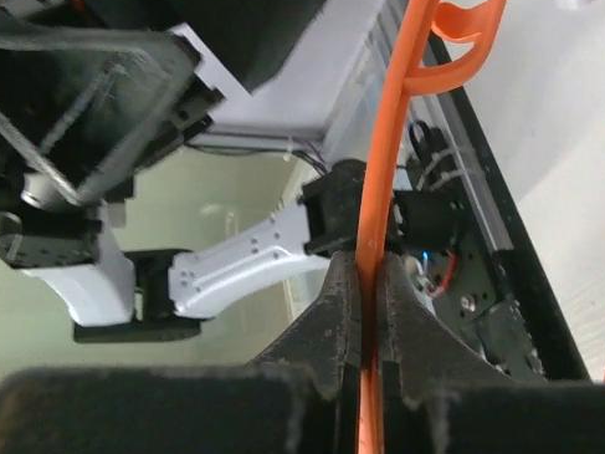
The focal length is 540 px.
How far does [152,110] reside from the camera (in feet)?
0.639

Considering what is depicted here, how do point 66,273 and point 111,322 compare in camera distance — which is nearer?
point 66,273

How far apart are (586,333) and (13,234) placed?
39.0 centimetres

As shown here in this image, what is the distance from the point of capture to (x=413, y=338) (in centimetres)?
8.6

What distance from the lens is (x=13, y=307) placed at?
1.663 meters

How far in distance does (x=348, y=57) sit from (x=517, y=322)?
45.5 cm

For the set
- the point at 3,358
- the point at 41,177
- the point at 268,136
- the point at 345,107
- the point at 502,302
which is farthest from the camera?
the point at 3,358

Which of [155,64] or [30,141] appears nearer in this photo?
[155,64]

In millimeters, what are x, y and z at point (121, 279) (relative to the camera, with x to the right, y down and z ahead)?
(-164, 47, 521)

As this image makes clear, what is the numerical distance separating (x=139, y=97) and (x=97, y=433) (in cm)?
17.7

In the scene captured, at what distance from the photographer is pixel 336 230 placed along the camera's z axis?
0.448 meters

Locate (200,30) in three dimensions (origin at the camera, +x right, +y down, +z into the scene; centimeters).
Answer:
(-5.2, -10.2, 28.2)

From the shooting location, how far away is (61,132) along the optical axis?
0.215 m

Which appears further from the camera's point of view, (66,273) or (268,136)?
(268,136)

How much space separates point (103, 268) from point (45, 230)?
111 millimetres

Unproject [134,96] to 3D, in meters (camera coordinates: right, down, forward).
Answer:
(-0.058, -0.046, 0.196)

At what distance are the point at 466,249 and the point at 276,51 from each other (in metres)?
0.294

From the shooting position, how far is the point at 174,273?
1.891 ft

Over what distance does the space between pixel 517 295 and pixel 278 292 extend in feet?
2.216

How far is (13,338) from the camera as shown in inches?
69.80

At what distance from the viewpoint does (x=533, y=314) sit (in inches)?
16.62

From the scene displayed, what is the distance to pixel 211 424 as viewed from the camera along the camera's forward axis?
33mm

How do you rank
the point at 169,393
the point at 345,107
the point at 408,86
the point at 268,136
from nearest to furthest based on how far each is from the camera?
the point at 169,393 → the point at 408,86 → the point at 345,107 → the point at 268,136
